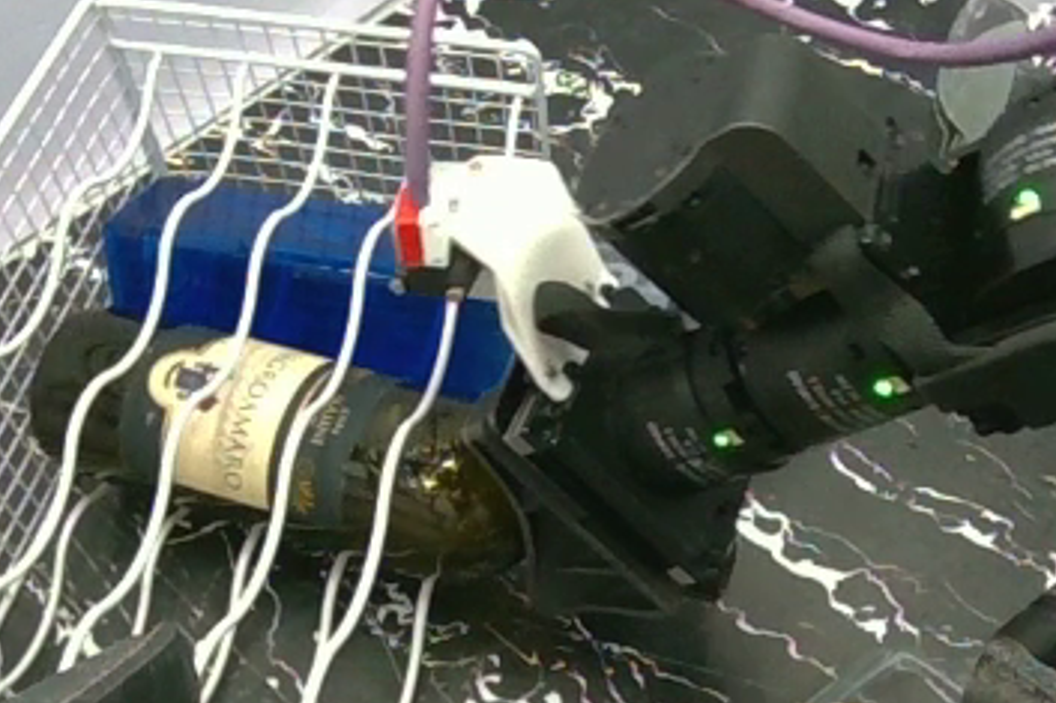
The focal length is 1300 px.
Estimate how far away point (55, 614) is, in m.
0.553
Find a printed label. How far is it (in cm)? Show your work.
Position in the image: (234, 429)
Endpoints: (192, 489), (251, 342)
Size in the image = sqrt((251 - 192)^2 + (489 - 342)^2) = 158 px
Actual size: about 6.4 cm
Depth = focal length * actual size / size in the image = 1300 * 6.4 / 158 = 52.7 cm
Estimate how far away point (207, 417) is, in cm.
51.0
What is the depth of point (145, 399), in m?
0.514
